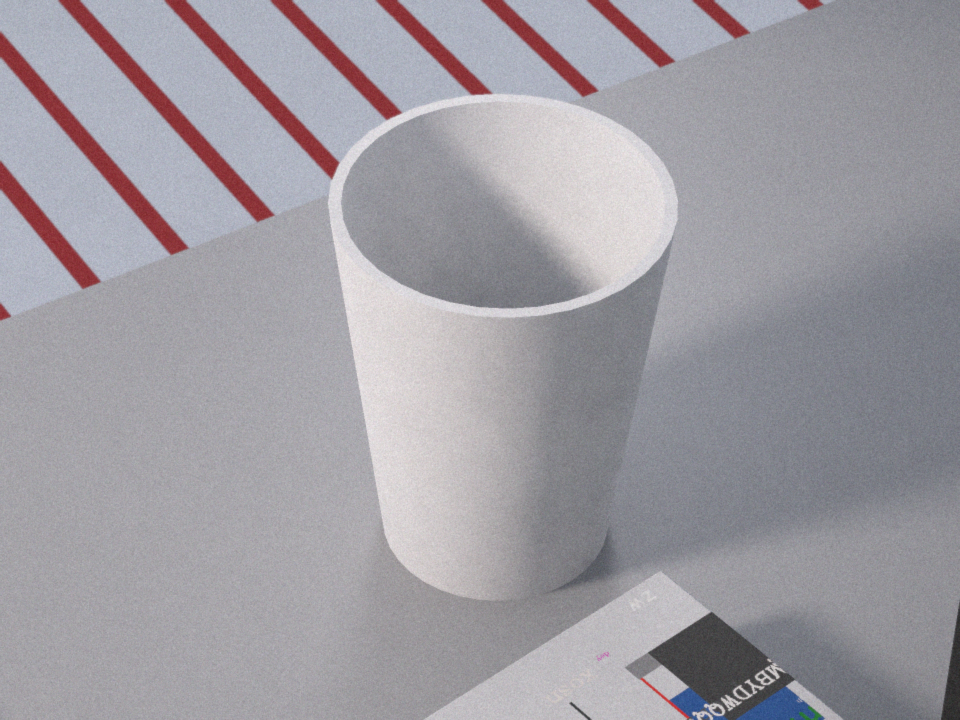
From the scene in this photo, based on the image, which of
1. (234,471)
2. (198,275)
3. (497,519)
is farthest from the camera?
(198,275)

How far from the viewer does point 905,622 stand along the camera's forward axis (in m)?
0.828

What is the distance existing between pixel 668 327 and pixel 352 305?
14.8 cm

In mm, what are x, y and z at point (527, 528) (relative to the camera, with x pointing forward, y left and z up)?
(811, -11, -40)

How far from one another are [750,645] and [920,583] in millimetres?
73

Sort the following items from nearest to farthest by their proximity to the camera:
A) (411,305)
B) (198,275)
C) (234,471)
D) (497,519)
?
(411,305) < (497,519) < (234,471) < (198,275)

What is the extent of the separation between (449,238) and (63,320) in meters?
0.130

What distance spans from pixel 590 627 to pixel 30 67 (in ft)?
4.516

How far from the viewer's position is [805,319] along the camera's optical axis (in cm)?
91.0

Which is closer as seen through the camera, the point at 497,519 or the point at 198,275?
the point at 497,519

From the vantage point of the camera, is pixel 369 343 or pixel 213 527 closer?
pixel 369 343

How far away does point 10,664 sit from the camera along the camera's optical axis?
814 millimetres

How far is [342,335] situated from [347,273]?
129mm

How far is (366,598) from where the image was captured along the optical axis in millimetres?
831

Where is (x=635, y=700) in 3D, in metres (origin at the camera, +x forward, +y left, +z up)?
(0.769, -0.035, -0.077)

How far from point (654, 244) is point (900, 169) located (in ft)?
0.670

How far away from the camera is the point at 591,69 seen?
2.112 metres

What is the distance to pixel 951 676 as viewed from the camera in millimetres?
667

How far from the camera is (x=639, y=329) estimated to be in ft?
2.564

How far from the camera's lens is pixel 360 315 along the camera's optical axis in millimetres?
779

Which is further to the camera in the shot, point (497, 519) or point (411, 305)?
point (497, 519)

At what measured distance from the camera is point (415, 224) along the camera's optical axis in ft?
2.697

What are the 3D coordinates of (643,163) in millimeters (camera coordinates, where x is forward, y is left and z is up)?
(796, -38, 46)
